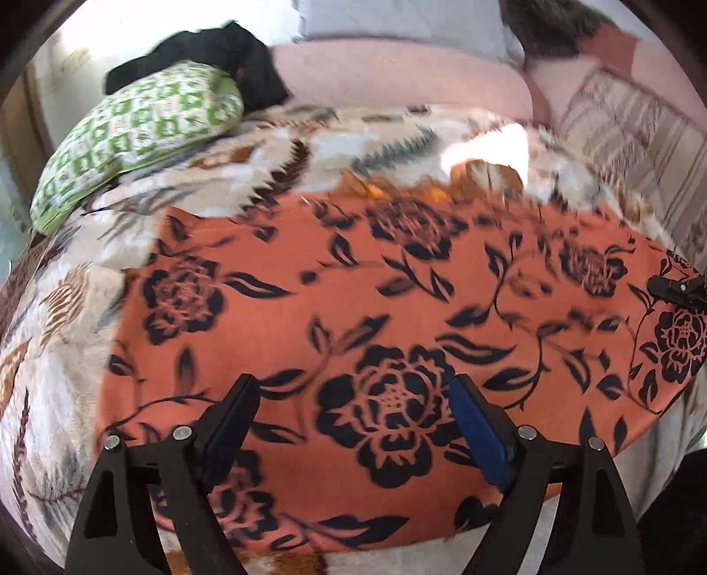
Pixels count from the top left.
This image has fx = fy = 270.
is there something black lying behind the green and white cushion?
yes, there's a dark piece of fabric behind it.
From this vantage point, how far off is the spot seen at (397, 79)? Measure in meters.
It's about 0.407m away.
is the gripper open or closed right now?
the gripper is open, with its two fingers spread apart.
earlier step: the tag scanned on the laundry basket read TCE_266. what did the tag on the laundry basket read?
the tag on the laundry basket read TCE_266.
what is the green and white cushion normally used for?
it's normally used for resting your head or leaning on.
